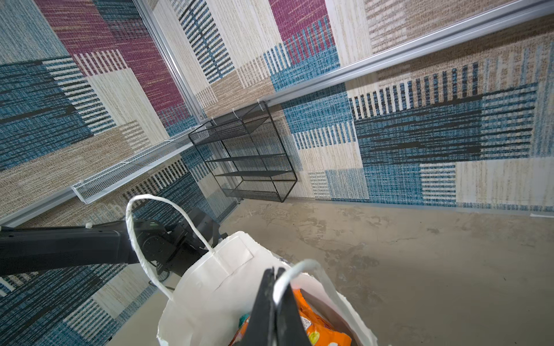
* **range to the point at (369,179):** 61.3 cm
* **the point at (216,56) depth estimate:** 67.8 cm
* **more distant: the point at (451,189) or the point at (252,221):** The point at (252,221)
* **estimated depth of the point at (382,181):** 59.3 cm
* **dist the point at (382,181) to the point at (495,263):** 27.7 cm
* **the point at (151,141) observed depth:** 75.1 cm
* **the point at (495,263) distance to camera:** 36.2 cm
